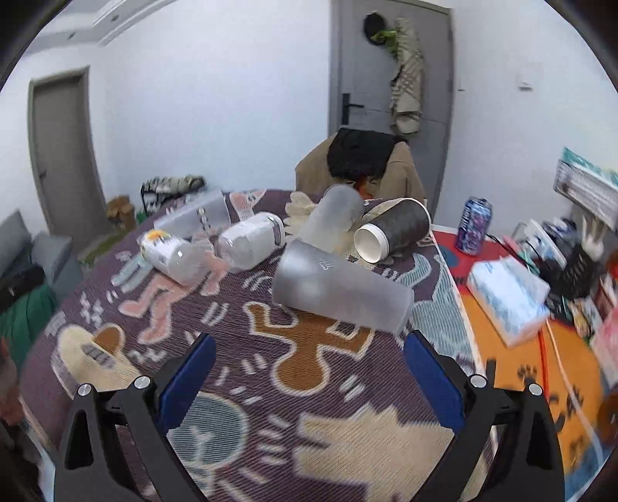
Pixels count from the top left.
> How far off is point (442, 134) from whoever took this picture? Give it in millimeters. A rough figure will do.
1334 millimetres.
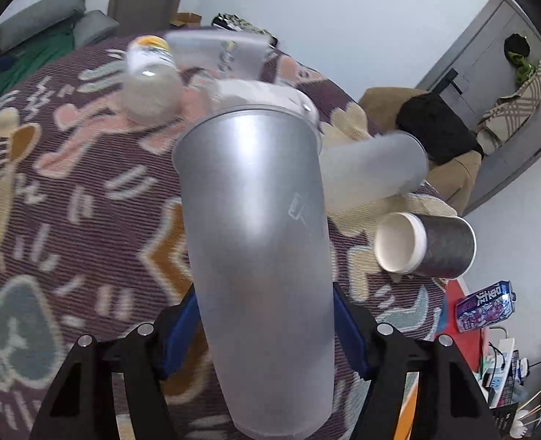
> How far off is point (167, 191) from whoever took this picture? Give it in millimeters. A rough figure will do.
166 millimetres.
